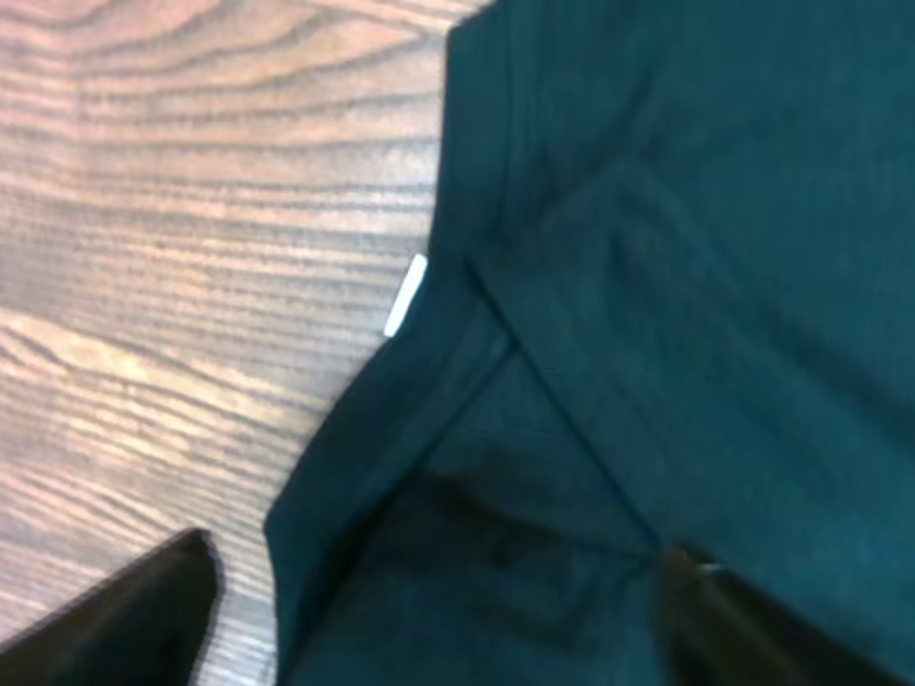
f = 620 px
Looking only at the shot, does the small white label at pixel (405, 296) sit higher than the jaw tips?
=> Yes.
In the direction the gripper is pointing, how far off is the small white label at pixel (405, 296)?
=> 114 mm or so.
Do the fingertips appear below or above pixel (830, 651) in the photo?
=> In the photo, the fingertips are above pixel (830, 651).
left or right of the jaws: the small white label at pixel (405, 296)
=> left
